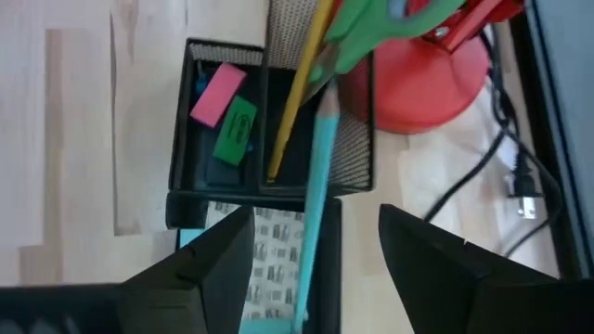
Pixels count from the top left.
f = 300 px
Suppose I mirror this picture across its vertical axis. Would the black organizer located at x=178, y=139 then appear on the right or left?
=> Right.
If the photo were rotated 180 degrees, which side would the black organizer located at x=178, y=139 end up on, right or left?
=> Right.
